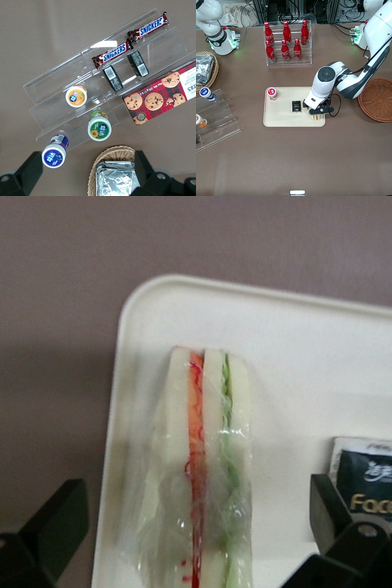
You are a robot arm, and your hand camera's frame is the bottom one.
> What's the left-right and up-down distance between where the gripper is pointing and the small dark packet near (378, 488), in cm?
right 9.3, down 4.6
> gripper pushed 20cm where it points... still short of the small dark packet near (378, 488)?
No.
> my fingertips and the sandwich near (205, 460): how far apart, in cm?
4.4
